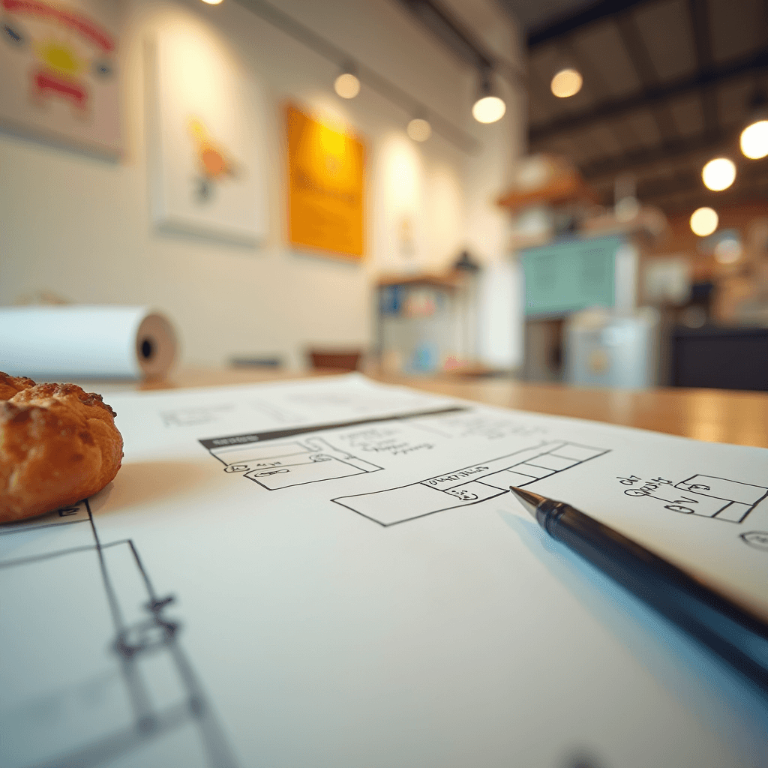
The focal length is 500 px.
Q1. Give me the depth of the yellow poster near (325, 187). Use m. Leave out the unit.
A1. 2.06

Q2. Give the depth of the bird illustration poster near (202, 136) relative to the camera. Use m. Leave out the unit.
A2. 1.63

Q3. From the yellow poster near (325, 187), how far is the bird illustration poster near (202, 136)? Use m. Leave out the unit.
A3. 0.55

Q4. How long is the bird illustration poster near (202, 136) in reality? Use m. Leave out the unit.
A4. 0.76

